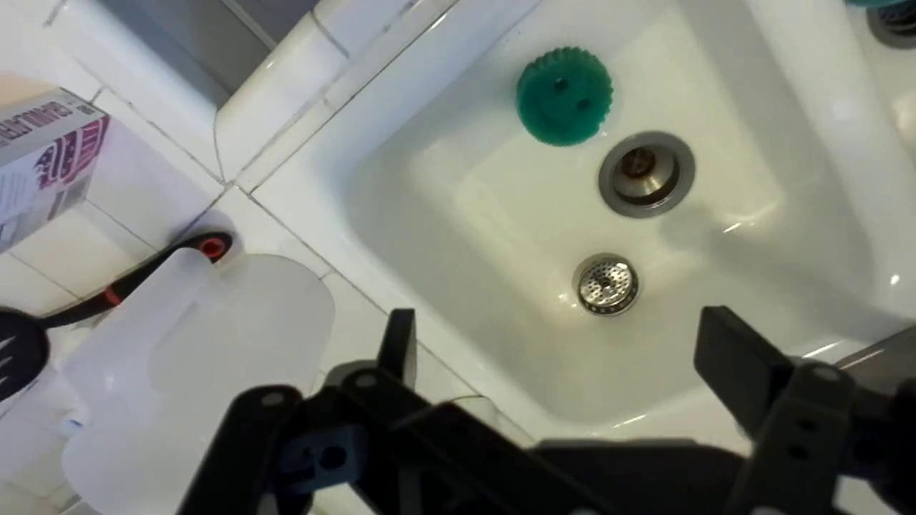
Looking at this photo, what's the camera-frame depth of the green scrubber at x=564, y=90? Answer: 547 mm
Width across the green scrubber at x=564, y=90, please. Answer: 99 mm
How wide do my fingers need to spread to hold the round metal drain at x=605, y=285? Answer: 81 mm
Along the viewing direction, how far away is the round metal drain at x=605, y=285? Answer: 705 mm
